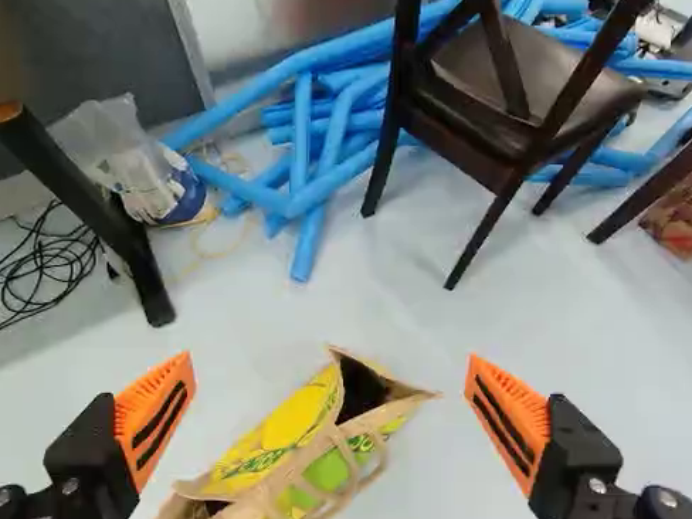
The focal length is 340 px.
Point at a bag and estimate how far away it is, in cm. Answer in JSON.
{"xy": [299, 465], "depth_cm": 54.4}
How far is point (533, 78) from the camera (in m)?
0.689
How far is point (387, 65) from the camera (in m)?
1.166
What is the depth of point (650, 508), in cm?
9.7
